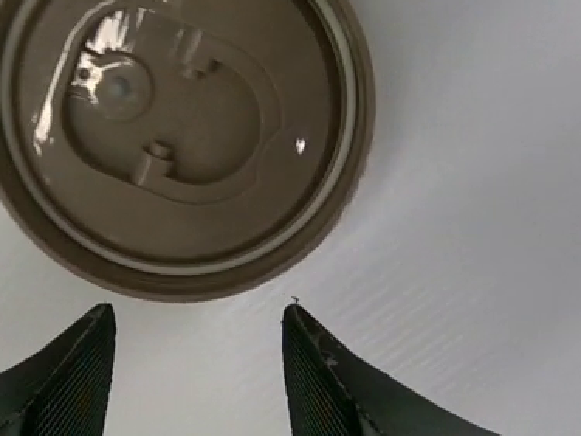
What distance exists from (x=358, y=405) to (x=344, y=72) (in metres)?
0.11

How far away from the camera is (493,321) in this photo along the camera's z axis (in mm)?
220

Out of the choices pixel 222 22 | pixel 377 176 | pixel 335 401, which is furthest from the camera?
pixel 377 176

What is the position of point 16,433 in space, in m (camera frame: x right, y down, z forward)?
(-0.033, 0.026, 0.069)

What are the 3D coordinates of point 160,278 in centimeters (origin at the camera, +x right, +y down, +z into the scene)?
(-4.2, 1.9, 19.0)

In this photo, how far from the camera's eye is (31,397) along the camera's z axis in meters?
0.08

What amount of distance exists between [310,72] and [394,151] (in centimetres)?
3.9

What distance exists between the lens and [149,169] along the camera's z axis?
18.2 cm

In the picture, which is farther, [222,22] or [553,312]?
[553,312]

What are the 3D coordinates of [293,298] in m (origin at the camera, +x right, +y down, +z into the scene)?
(0.001, 0.028, 0.210)

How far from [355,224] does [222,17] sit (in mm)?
78

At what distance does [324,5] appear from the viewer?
170mm

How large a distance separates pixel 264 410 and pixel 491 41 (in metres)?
0.15

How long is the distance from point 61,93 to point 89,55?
14 millimetres

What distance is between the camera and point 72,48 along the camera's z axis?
168 mm

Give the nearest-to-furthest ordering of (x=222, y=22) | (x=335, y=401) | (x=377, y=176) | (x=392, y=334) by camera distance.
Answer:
(x=335, y=401) → (x=222, y=22) → (x=377, y=176) → (x=392, y=334)

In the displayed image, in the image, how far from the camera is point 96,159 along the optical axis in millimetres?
180

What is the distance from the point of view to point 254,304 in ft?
0.69

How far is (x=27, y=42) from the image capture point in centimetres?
16.6

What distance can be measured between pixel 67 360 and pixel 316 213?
10.3 cm

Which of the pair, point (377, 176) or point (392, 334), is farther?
point (392, 334)

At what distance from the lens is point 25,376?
91 mm

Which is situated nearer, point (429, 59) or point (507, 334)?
point (429, 59)
